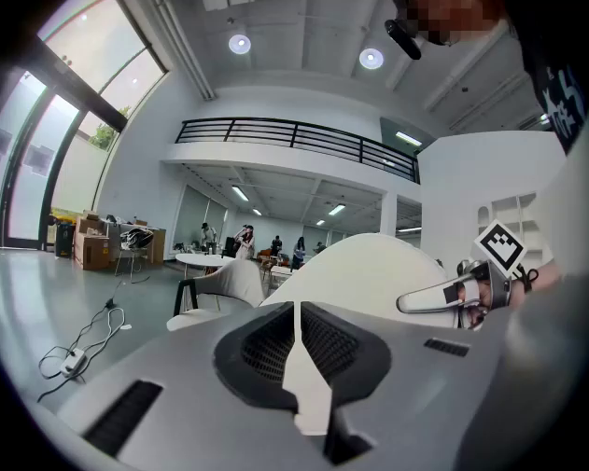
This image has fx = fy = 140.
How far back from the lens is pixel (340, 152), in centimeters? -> 269.1 cm
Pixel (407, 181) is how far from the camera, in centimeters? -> 248.1 cm
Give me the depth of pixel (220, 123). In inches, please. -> 106.3 in
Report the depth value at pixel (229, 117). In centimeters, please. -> 266.7 cm
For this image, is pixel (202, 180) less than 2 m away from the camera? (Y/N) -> N
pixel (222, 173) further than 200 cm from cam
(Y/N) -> Y
